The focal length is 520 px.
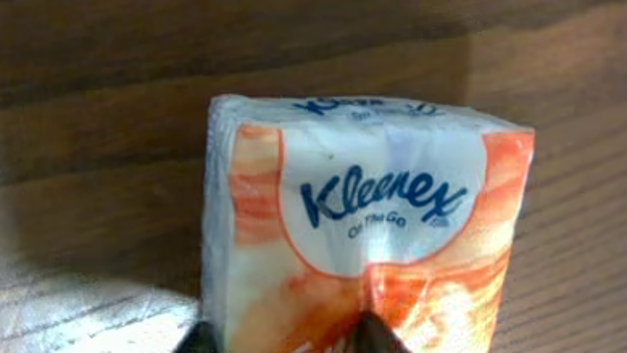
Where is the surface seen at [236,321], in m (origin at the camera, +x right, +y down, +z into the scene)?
(-0.012, 0.023, 0.081)

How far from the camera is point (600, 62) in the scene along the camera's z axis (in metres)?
0.119

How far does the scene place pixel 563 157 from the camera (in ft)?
0.404

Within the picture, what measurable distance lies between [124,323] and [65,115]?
0.147ft

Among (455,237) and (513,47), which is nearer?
(455,237)

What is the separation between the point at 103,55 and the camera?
9.3cm

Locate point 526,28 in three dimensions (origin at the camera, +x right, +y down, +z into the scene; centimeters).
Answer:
(4.4, -3.1, 11.2)

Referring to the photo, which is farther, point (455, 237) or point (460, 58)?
point (460, 58)

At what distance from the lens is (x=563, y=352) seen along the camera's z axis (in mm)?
139

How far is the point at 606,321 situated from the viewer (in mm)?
139

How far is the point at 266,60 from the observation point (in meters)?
0.100

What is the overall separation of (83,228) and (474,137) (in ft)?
0.243

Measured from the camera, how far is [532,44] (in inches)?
4.48

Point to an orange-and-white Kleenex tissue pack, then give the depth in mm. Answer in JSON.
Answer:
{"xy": [369, 192], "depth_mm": 81}

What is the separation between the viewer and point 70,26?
90mm

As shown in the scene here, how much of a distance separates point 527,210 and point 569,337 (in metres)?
0.039
